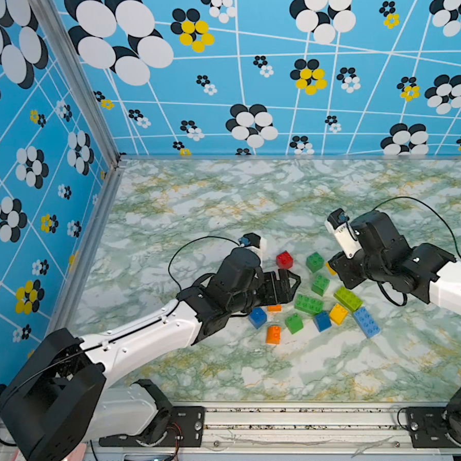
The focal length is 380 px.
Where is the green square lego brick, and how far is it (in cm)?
(315, 261), 95.4 cm
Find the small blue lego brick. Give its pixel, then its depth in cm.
(322, 322), 88.3 cm
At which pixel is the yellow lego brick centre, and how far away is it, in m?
(338, 314), 0.882 m
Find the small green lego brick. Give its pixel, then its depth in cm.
(294, 322), 87.2 cm
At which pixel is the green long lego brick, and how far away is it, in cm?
(305, 303), 90.1 cm
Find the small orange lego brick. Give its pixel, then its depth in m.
(273, 336), 0.846 m
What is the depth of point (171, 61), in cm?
101.3
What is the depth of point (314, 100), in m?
1.117
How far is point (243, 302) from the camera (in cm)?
69.9
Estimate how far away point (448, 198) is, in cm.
112.4
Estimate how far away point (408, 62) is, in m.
1.014
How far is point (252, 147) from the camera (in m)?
1.254
